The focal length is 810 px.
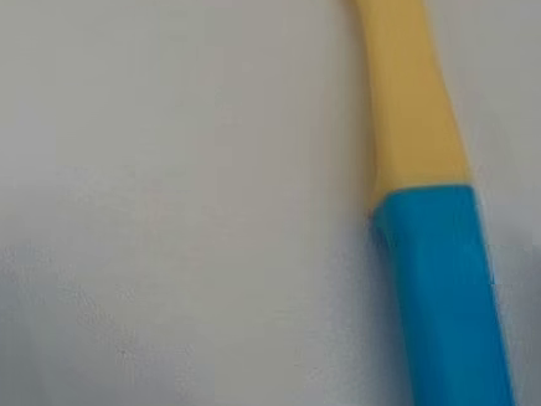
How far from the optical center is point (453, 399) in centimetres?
12.9

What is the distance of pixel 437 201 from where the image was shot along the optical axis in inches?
5.52

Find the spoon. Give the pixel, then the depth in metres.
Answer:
[458, 395], 0.129 metres

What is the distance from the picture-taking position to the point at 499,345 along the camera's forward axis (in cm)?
13.3

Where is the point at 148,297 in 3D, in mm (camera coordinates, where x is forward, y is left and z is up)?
(139, 21, -16)

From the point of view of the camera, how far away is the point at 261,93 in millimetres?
156

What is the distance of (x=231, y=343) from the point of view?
140mm

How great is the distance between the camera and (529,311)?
15.6cm

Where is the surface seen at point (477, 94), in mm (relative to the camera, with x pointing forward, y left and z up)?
(169, -40, 21)

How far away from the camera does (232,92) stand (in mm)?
155

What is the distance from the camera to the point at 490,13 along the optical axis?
6.84 inches

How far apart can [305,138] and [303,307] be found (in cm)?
3.2

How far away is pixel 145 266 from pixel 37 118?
0.109 feet
